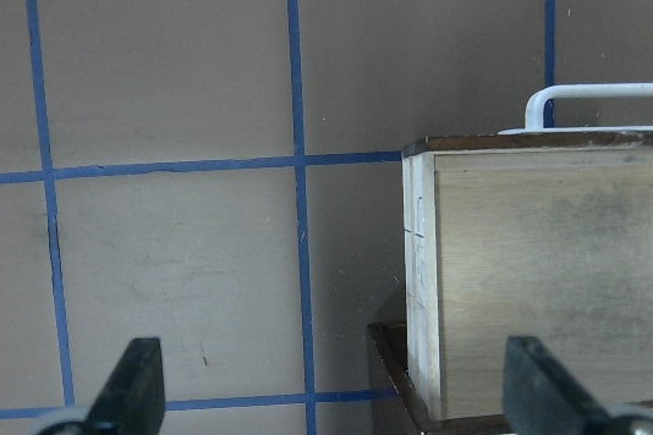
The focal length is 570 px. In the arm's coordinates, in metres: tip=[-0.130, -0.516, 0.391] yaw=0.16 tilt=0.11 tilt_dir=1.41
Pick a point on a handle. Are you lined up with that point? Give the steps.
Handle: at (596, 89)
Spot straight below the gripper: (299, 203)
Error right in the picture ≈ 0.201 m
Error up in the picture ≈ 0.091 m
Picture right, in the arm's axes = (cos(yaw), sin(yaw)) = (cos(0.16), sin(0.16)) = (0.987, 0.159)
Picture up, in the arm's axes = (-sin(yaw), cos(yaw)) = (-0.159, 0.987)
Move = error right · picture right + error up · picture up = 0.201 · (0.987, 0.159) + 0.091 · (-0.159, 0.987) = (0.184, 0.122) m
New position = tip + move = (-0.130, -0.516) + (0.184, 0.122) = (0.054, -0.394) m
Distance to move = √(0.184² + 0.122²) = 0.221 m
Lined up (within 0.02 m)? 0.221 ≥ 0.02, so no
